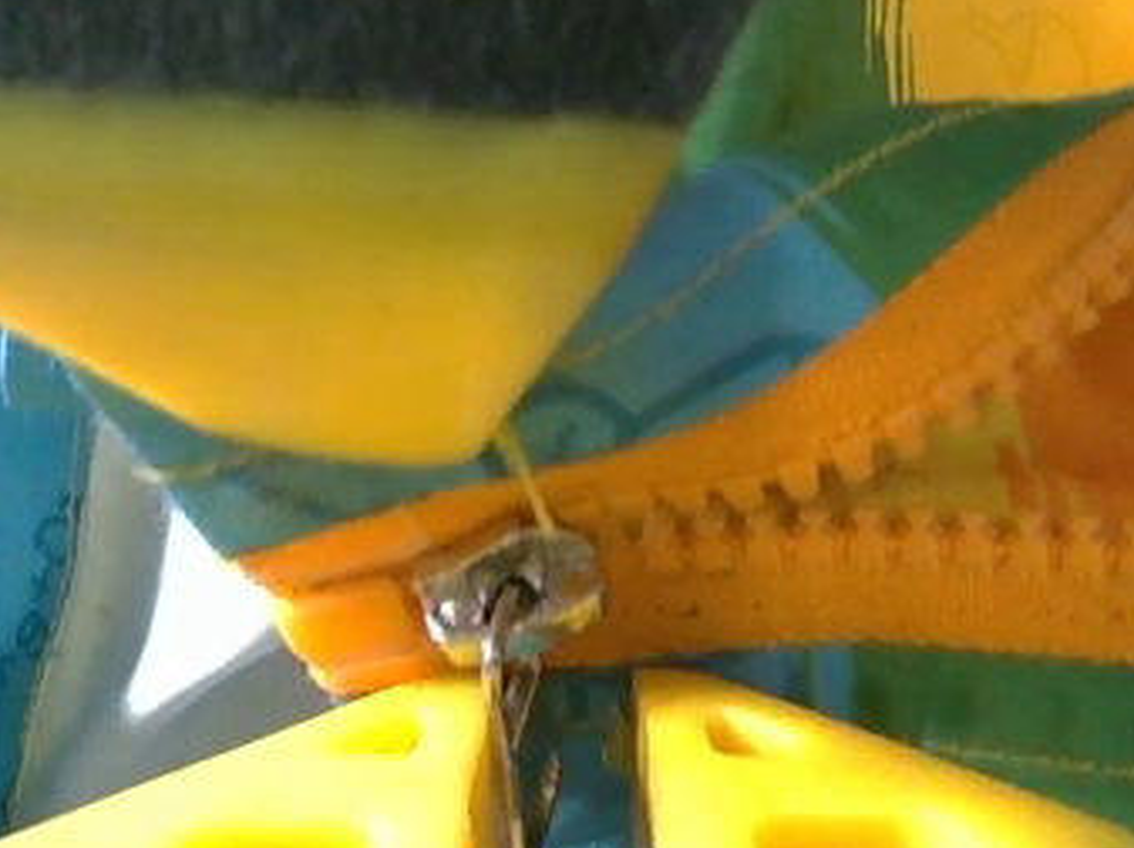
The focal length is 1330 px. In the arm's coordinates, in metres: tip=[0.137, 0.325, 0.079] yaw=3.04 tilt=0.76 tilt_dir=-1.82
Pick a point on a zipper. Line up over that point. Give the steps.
Zipper: at (1001, 553)
Spot straight below the gripper: (571, 736)
Error right in the picture ≈ 0.029 m
Error up in the picture ≈ 0.012 m
Picture right, in the arm's axes = (cos(yaw), sin(yaw)) = (cos(3.04), sin(3.04)) = (-0.995, 0.101)
Picture up, in the arm's axes = (-sin(yaw), cos(yaw)) = (-0.101, -0.995)
Move = error right * picture right + error up * picture up = 0.029 * (-0.995, 0.101) + 0.012 * (-0.101, -0.995) = (-0.030, -0.009) m
Target = tip + move = (0.137, 0.325) + (-0.030, -0.009) = (0.107, 0.316) m
Distance to move = sqrt((-0.030)^2 + (-0.009)^2) = 0.031 m
Lined up already (within 0.02 m)? 0.031 >= 0.02, so no
